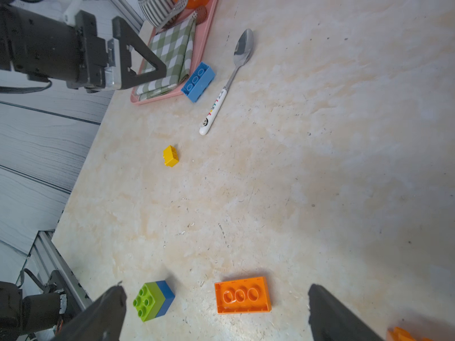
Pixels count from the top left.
With respect to the gripper tips, the lateral displacement of the small blue brick at (x=163, y=286) is 8.0 cm left.
